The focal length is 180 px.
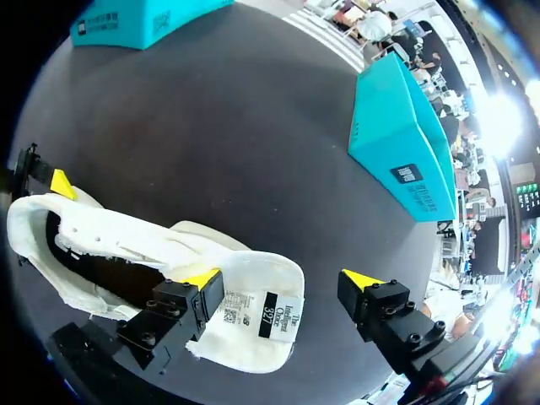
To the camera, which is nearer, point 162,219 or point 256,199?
point 162,219

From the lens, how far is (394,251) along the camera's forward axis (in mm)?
348

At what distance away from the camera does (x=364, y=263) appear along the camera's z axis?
0.958ft

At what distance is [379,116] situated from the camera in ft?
0.785

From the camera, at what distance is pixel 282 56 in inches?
9.77

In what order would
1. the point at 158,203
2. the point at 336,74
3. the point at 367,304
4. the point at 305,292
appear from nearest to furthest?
the point at 367,304 → the point at 158,203 → the point at 305,292 → the point at 336,74

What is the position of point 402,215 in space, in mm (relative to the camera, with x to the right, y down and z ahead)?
(303, 20, 375)

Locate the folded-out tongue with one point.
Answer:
[254, 311]

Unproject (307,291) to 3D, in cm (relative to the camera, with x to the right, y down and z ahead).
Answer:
(3.6, 12.0, 23.1)

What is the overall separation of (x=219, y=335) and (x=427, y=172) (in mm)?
379

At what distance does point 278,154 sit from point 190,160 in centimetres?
11.1

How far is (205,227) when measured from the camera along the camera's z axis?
17.1 cm

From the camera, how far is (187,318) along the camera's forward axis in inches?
2.43

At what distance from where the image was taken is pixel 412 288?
0.408 m

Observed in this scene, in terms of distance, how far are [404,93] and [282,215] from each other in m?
0.280

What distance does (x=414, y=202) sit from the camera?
335 mm

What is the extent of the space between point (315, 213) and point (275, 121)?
5.59 inches

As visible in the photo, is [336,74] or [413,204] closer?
[336,74]
